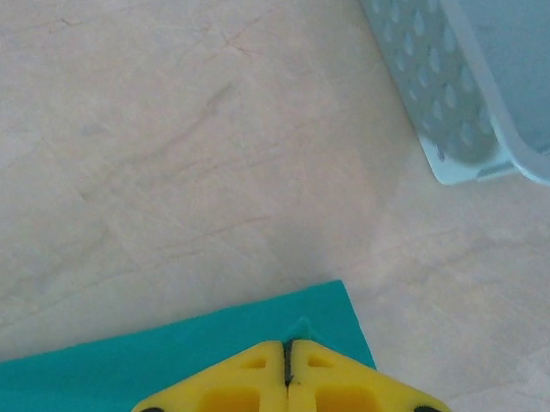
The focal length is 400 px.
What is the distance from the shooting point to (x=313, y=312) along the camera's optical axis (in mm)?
190

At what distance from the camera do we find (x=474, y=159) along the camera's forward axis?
0.15m

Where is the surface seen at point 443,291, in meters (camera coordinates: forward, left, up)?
(0.190, -0.081, -0.041)

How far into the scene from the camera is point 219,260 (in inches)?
7.74

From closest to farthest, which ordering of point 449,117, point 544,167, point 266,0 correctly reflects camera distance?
point 544,167 < point 449,117 < point 266,0

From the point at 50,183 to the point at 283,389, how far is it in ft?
0.60

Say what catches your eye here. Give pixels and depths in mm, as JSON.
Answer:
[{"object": "shirt", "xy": [164, 375], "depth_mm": 188}]

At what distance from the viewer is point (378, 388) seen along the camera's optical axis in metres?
0.07

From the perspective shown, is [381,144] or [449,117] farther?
[381,144]

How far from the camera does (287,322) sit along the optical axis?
190 mm

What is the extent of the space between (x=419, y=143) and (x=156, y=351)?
16.4 centimetres

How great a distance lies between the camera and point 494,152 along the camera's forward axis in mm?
132

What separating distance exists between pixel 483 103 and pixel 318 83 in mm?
98

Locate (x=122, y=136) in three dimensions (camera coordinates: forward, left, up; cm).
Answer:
(20.5, 7.8, 3.5)

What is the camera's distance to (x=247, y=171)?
0.20m

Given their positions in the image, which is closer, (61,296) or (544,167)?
(544,167)

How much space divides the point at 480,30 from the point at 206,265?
6.96 inches

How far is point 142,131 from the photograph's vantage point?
0.672 feet
